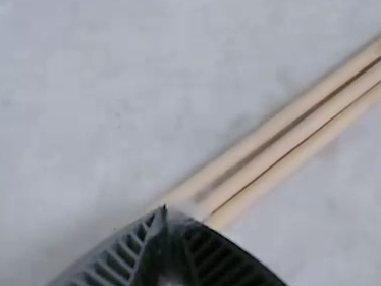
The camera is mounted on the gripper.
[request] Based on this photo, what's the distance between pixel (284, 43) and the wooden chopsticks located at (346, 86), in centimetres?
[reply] Roughly 2.6 centimetres.
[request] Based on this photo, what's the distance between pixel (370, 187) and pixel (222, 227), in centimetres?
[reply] Roughly 4.7 centimetres.
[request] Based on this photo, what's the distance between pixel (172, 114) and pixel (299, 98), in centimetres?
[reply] Roughly 4.3 centimetres.
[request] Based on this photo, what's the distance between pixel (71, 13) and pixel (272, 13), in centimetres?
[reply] Roughly 7.6 centimetres.
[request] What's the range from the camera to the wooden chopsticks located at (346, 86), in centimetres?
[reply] Roughly 15.2 centimetres.
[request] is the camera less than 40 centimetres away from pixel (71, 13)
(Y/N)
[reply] Y.
